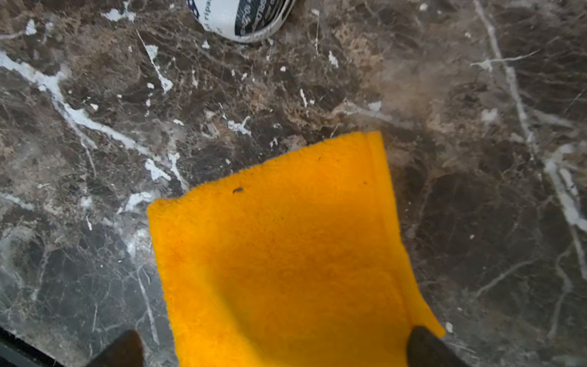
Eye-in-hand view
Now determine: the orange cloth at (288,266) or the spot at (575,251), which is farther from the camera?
The spot at (575,251)
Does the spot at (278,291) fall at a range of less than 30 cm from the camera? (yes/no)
Yes
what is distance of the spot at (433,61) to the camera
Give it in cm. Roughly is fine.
17 cm
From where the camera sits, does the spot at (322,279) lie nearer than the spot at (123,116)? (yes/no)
Yes
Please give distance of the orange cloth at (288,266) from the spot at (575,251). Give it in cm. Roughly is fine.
16 cm
